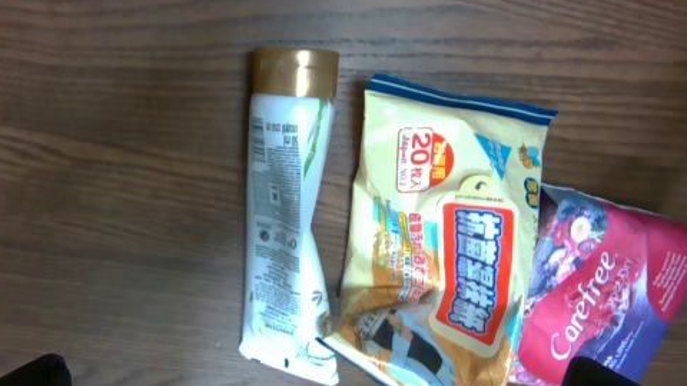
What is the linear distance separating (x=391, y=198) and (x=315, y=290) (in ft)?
0.243

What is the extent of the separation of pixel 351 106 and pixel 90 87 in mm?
161

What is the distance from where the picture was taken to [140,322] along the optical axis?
0.312 m

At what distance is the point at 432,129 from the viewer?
0.920 feet

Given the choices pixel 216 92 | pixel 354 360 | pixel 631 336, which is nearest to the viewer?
pixel 354 360

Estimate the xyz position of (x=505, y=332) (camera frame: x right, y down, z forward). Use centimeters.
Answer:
(9.4, 8.1, 27.3)

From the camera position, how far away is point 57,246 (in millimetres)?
290

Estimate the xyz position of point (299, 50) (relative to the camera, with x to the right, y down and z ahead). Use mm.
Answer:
(-23, -75, 249)

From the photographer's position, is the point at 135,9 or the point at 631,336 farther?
the point at 631,336

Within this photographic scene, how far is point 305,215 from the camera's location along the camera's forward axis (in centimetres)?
26.0

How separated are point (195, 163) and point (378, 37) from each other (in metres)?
0.140

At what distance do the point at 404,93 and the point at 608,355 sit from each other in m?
0.217

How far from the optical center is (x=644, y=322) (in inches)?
12.19

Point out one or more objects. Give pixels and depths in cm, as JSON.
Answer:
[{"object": "yellow packet", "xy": [442, 246], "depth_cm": 29.2}, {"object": "shiny gold cap", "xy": [294, 70], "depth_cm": 24.8}, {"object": "gold-capped tube", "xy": [285, 219], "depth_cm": 26.4}, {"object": "purple pack", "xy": [600, 296], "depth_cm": 30.0}]

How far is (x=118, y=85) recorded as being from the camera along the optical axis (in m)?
0.276

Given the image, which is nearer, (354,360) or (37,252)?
(354,360)

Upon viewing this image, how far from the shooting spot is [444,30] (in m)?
0.304

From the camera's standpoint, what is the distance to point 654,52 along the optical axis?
33.3cm
